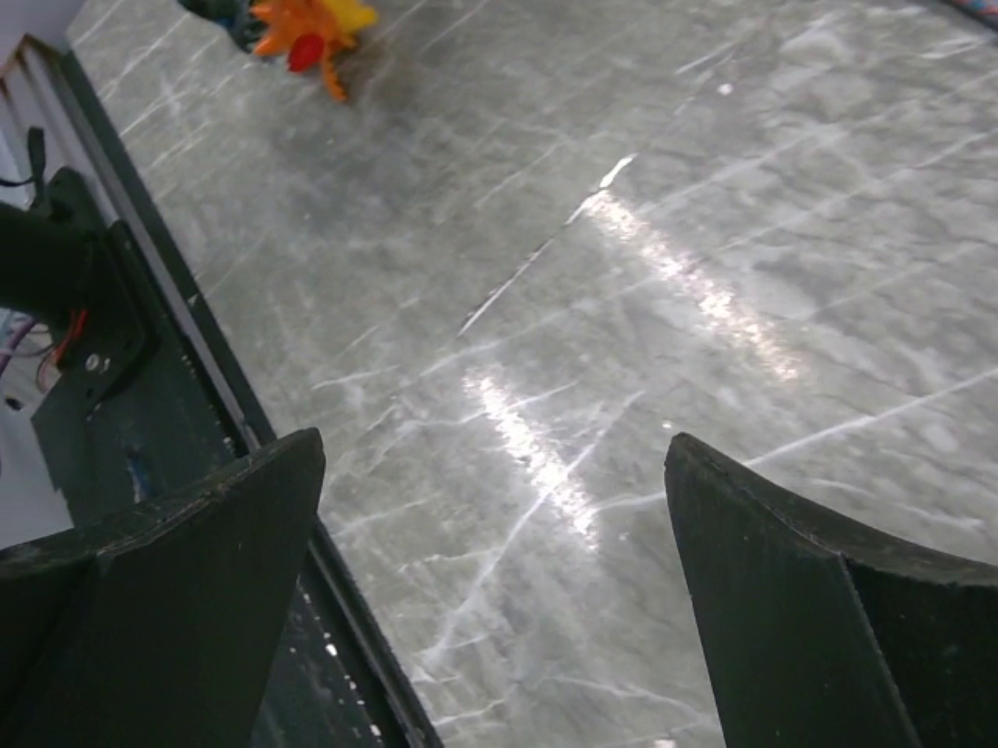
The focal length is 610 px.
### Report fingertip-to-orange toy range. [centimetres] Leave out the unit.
27.8

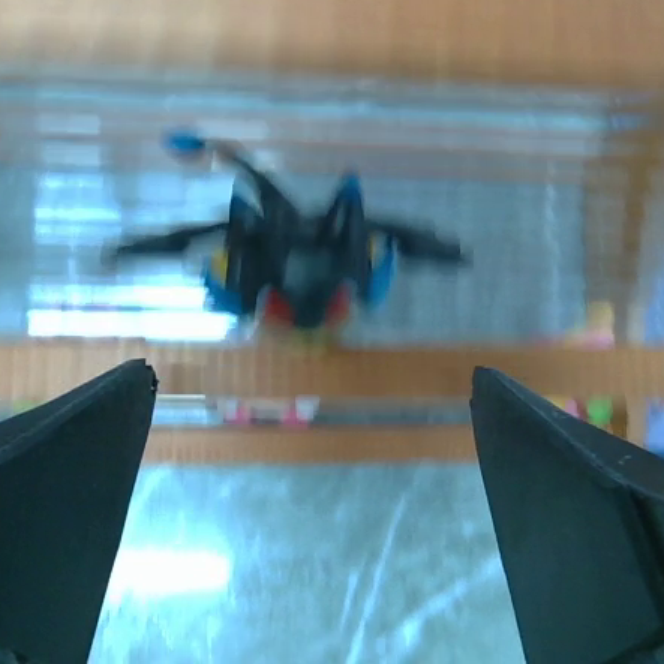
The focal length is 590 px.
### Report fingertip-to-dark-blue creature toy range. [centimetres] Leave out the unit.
3.2

